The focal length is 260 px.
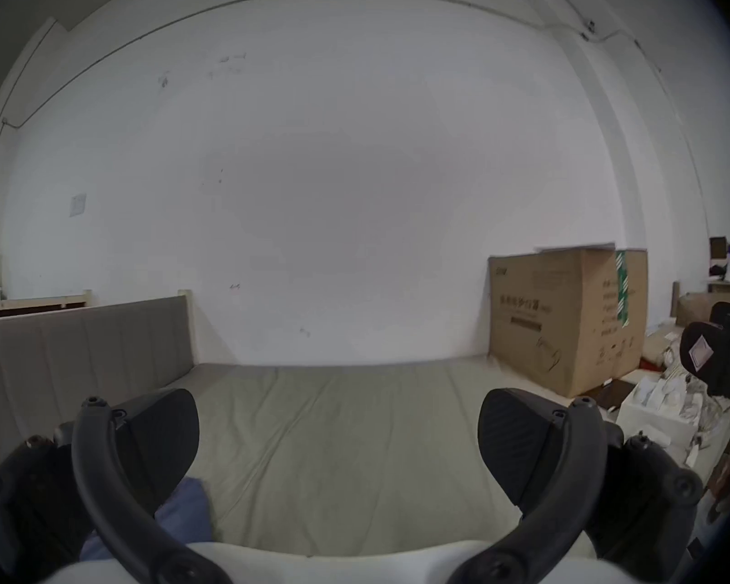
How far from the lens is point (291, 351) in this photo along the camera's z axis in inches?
46.26

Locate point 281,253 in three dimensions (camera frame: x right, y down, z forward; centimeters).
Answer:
(-38.5, -17.6, 114.1)

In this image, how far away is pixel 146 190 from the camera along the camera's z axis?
1.046 m

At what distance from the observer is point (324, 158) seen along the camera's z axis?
1.124 meters

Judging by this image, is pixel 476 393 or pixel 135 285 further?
pixel 135 285

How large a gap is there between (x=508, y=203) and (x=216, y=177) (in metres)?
1.544

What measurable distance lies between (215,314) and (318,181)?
2.715ft

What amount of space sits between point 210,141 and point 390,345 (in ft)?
4.702

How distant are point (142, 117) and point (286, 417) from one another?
1979 mm

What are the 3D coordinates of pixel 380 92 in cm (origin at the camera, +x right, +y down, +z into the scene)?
(11.2, -106.7, 111.5)

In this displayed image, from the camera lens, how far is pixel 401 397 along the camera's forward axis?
84.2 cm

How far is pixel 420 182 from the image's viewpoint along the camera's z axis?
45.95 inches

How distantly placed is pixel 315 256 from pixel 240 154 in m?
0.673

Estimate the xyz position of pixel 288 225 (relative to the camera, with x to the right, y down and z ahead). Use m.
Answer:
(-0.352, -0.306, 1.135)

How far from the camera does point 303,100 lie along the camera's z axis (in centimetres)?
108.9

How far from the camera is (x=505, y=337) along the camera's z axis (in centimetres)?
109.9

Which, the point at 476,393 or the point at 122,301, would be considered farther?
the point at 122,301

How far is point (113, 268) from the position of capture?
1.050 metres

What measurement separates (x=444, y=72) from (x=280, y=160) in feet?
3.690

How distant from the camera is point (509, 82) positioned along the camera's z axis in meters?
1.147
